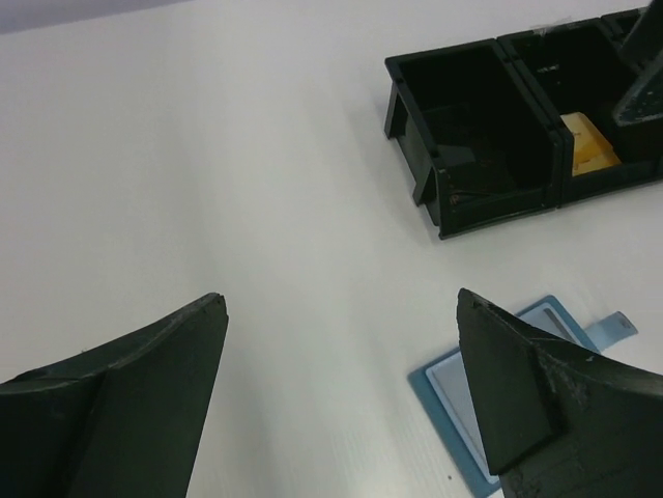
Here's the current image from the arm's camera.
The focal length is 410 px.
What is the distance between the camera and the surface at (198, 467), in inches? That's 12.2 inches.
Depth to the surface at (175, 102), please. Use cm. Somewhere near 47.2 centimeters.
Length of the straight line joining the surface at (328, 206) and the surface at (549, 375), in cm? Around 34.1 centimeters.
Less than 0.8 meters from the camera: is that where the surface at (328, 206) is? Yes.
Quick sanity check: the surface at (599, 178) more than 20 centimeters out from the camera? Yes.
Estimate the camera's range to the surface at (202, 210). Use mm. 409 millimeters, roughly.
